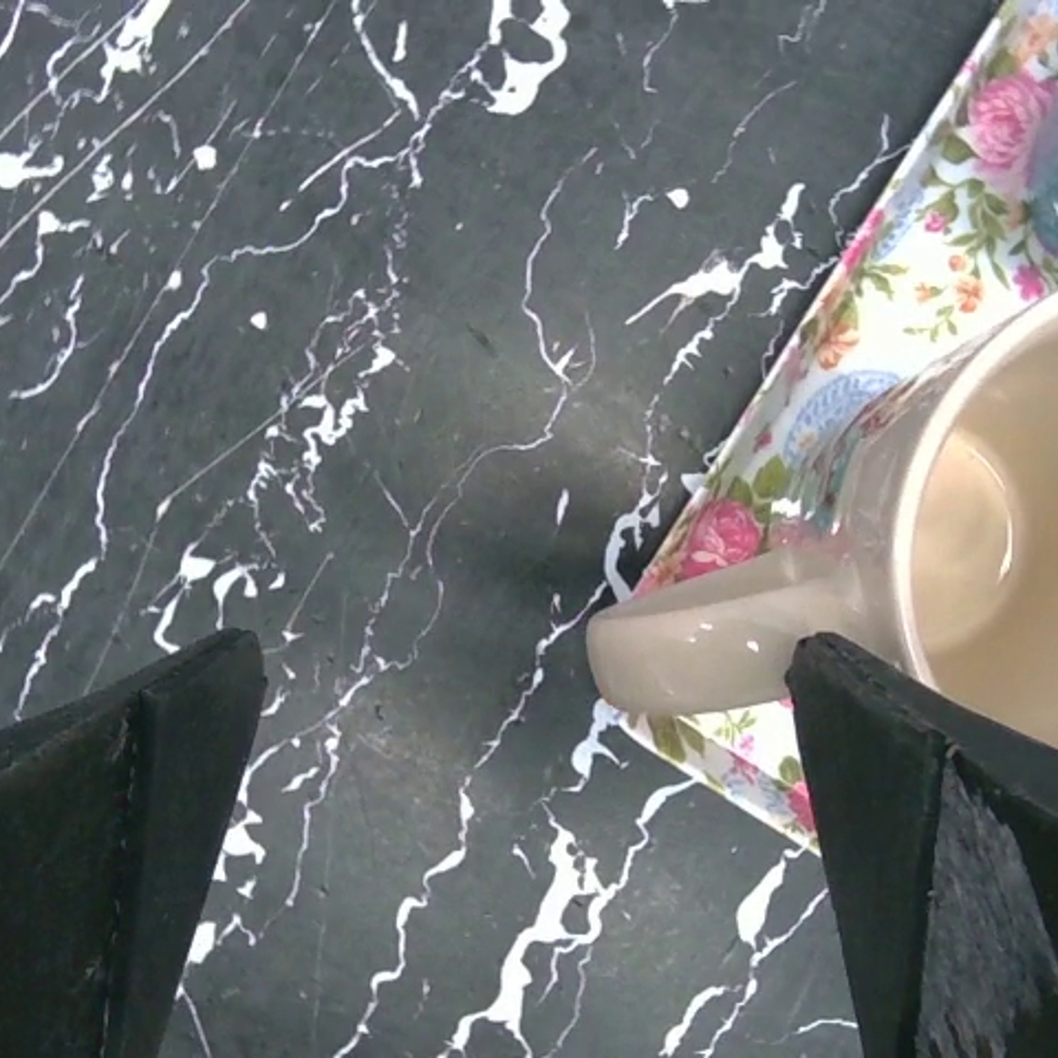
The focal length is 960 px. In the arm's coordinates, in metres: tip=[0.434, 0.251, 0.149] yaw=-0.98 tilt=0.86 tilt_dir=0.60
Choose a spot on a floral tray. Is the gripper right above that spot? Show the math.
Floral tray: pixel (942, 270)
Going straight down, the gripper lands at: (540, 595)
Error right in the picture ≈ 0.116 m
Error up in the picture ≈ 0.094 m
Picture right, in the arm's axes = (cos(yaw), sin(yaw)) = (cos(-0.98), sin(-0.98)) = (0.557, -0.830)
Picture up, in the arm's axes = (-sin(yaw), cos(yaw)) = (0.830, 0.557)
Move = error right × picture right + error up × picture up = 0.116 × (0.557, -0.830) + 0.094 × (0.830, 0.557) = (0.143, -0.044) m
Target = tip + move = (0.434, 0.251) + (0.143, -0.044) = (0.577, 0.207) m
Length of the move = √(0.143² + (-0.044)²) = 0.150 m
Lined up (within 0.02 m)? 0.150 ≥ 0.02, so no
